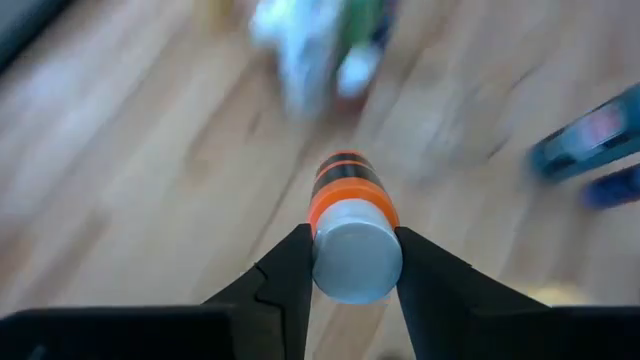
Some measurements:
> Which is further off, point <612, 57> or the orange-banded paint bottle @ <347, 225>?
point <612, 57>
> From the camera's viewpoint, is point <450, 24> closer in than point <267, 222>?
No.
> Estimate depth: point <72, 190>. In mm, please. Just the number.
332
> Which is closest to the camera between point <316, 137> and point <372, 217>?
point <372, 217>
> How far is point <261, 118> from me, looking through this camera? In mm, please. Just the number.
364
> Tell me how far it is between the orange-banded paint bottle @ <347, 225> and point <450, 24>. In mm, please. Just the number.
415
